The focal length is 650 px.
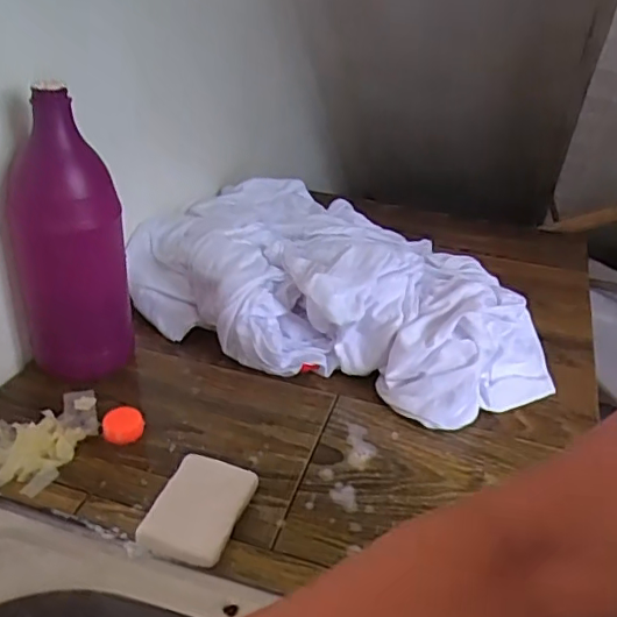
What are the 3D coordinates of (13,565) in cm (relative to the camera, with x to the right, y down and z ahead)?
(-18.7, 16.3, 41.2)

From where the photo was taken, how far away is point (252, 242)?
653 millimetres

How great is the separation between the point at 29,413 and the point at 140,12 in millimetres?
1138

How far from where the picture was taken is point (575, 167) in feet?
3.349

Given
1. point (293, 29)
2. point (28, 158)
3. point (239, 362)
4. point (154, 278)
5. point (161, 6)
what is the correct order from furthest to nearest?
point (161, 6)
point (293, 29)
point (154, 278)
point (239, 362)
point (28, 158)

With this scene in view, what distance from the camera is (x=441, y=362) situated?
1.803ft

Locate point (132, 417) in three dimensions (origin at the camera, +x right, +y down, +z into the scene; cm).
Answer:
(-14.1, 8.7, 52.1)

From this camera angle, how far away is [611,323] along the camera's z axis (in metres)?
1.115

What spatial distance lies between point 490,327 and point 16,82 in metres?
1.515

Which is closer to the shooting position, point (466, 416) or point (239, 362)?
point (466, 416)

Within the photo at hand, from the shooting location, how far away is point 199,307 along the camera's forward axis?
0.639 meters

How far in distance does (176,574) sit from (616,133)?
0.884 m

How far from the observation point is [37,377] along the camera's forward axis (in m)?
0.568

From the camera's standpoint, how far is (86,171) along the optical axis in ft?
1.669

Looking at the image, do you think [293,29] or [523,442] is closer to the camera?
[523,442]

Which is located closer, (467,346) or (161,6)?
(467,346)

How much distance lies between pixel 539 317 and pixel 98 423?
0.467m

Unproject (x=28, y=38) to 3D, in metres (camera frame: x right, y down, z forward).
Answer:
(-0.682, -0.656, 1.582)

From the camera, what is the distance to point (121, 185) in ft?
6.073

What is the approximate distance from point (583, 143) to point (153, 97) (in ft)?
3.443

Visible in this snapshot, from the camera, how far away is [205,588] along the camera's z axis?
0.407 m

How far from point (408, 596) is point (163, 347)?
1.270 ft

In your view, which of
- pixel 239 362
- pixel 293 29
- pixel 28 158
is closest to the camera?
pixel 28 158
